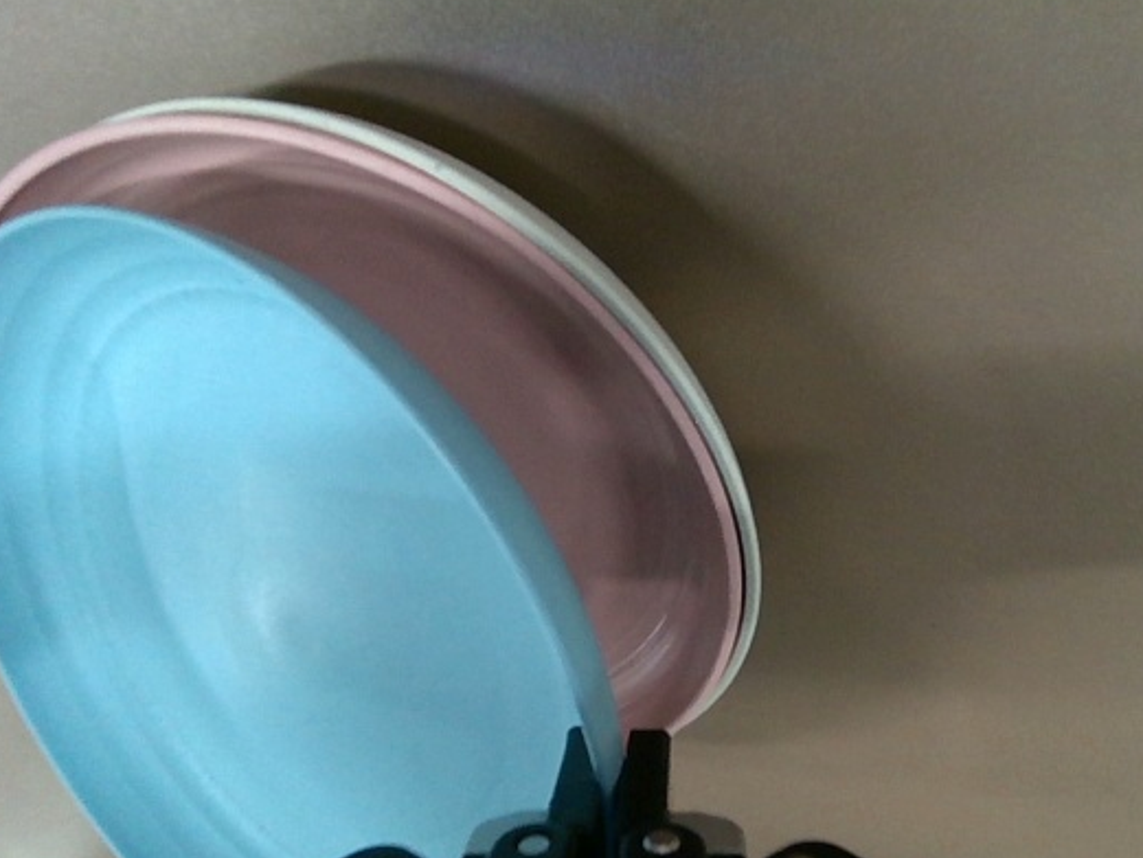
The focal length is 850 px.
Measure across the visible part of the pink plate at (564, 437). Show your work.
Actual size ≈ 14.7 cm
Opposite edges: (105, 121), (758, 597)
Size in the image = sqrt((758 - 105)^2 + (597 - 121)^2) = 808 px
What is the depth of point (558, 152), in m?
0.167
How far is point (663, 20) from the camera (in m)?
0.148
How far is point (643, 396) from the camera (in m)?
0.161
